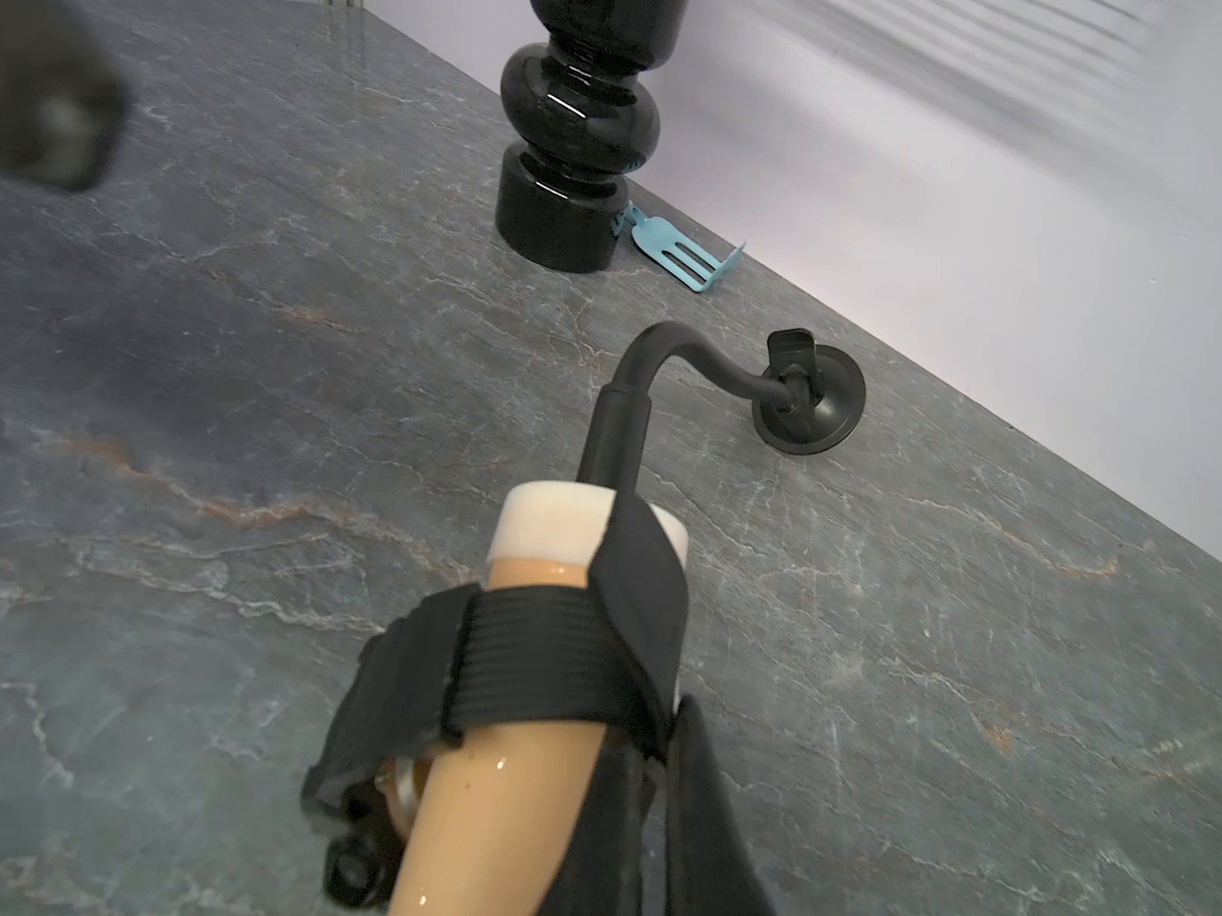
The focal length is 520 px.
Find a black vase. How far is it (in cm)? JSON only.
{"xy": [582, 113], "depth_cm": 32.1}
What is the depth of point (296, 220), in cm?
32.3
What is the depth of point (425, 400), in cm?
26.1
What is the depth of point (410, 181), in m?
0.399
